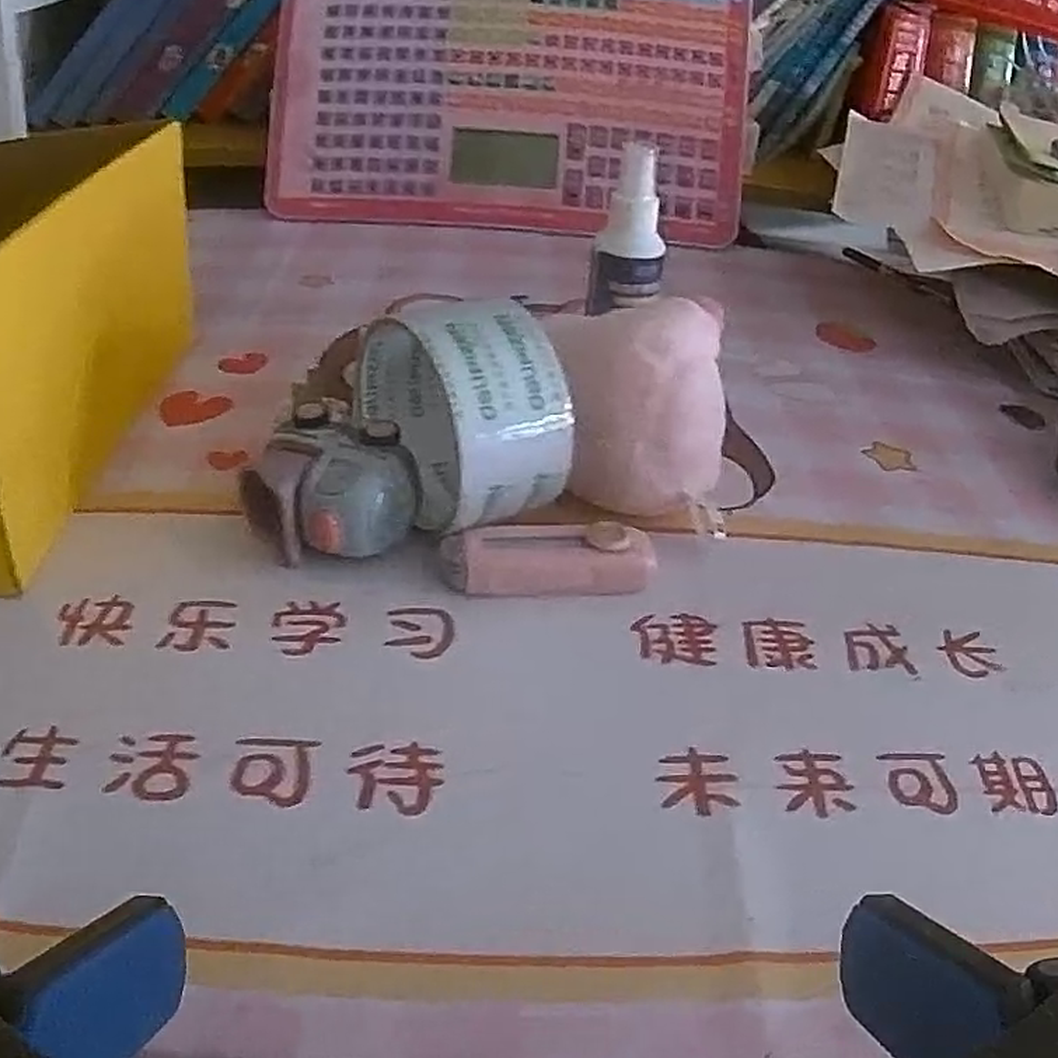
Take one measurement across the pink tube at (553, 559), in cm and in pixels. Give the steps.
Real size ≈ 7.5 cm
Edge pixels: (440, 562), (656, 558)
Apparent size = √((656 - 440)² + (562 - 558)²) = 216 px
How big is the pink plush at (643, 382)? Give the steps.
Real size ≈ 7.9 cm
Edge pixels: (633, 305), (660, 515)
Apparent size = √((660 - 633)² + (515 - 305)²) = 212 px
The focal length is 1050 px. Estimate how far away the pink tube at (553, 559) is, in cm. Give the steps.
Depth = focal length × real size / apparent size = 1050 × 7.5 / 216 = 36.5 cm
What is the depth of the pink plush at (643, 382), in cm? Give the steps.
Depth = focal length × real size / apparent size = 1050 × 7.9 / 212 = 39.1 cm
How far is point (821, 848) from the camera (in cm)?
28.9
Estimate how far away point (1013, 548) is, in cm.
41.2
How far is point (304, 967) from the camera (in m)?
0.251
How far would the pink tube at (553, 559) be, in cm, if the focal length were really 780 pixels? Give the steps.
Depth = focal length × real size / apparent size = 780 × 7.5 / 216 = 27.1 cm
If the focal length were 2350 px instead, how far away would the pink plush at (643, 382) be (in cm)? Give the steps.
Depth = focal length × real size / apparent size = 2350 × 7.9 / 212 = 87.6 cm
